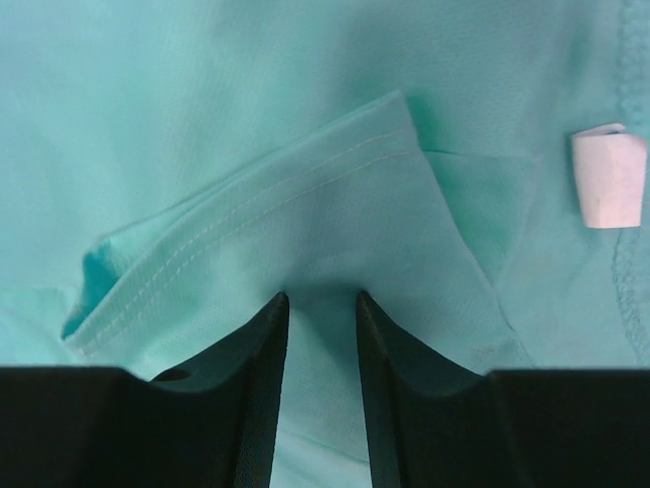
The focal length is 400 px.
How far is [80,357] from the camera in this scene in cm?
17.6

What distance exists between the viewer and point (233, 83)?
0.128 meters

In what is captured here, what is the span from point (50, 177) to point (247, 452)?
14.0 cm

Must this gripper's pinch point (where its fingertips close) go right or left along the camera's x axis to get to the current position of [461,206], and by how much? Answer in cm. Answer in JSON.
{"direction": "right", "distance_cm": 4.5}

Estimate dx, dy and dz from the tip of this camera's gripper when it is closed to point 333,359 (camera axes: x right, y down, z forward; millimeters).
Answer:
(5, 24, 6)

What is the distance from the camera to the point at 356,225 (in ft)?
0.437

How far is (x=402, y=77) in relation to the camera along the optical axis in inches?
4.60

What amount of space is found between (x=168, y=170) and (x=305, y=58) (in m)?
0.062

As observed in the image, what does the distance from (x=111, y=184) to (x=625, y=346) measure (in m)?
0.189

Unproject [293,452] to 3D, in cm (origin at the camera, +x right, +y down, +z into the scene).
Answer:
(-1.4, 8.8, 17.1)

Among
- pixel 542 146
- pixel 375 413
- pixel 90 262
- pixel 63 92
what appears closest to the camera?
pixel 375 413

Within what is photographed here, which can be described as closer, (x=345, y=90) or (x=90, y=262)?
(x=345, y=90)

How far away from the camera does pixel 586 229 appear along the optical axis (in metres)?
0.120

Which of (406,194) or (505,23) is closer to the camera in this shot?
(505,23)

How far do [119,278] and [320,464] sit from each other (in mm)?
115

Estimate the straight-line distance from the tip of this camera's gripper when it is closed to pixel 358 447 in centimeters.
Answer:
6.8

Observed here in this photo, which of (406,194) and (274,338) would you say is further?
(406,194)

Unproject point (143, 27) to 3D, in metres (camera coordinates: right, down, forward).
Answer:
(-0.059, -0.071, 0.127)

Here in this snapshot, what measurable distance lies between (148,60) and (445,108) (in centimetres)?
9.7

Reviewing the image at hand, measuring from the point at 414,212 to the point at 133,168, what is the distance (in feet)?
0.333

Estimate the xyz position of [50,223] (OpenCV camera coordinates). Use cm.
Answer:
(-11.2, -1.0, 16.1)

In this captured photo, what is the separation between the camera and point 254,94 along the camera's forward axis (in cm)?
12.7

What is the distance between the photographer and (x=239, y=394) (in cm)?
6.6

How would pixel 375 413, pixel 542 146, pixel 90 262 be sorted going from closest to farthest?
pixel 375 413, pixel 542 146, pixel 90 262

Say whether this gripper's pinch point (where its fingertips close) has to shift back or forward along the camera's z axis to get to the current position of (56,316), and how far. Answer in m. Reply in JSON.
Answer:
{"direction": "forward", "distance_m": 0.029}

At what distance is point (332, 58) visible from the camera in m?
0.118

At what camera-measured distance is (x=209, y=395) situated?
0.160 ft
